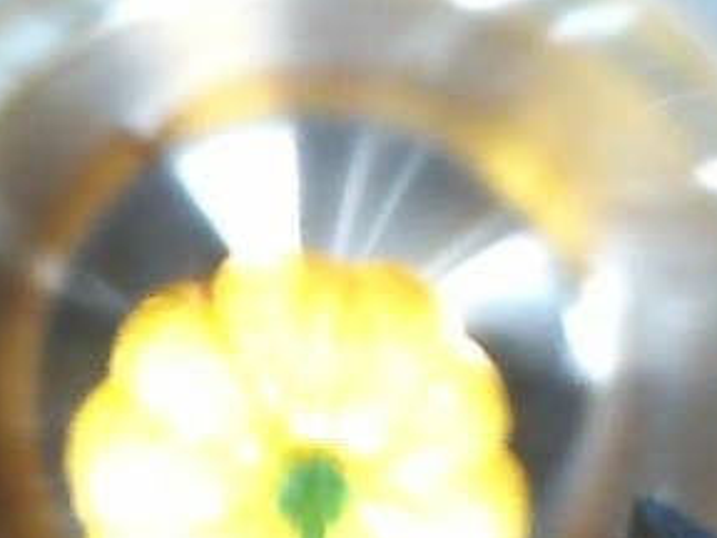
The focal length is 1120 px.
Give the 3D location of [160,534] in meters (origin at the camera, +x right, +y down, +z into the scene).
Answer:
(-0.032, 0.042, 0.178)

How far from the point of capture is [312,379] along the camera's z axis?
7.06 inches

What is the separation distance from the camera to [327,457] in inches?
7.07

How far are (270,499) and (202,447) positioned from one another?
0.014m

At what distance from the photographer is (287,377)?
0.179 meters

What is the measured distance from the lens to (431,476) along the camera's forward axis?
18.3 cm

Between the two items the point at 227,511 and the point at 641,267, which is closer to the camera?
the point at 227,511

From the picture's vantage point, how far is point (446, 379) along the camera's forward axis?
0.184 m

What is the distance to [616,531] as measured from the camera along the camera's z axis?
0.249m

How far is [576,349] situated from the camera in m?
0.249

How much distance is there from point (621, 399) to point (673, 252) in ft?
0.112

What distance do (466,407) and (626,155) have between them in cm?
8.1

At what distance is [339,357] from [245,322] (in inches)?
0.64

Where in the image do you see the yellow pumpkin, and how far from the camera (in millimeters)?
(295,521), 180 millimeters

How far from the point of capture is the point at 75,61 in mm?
195

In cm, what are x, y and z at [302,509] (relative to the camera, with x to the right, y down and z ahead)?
(-0.9, 3.9, 18.0)
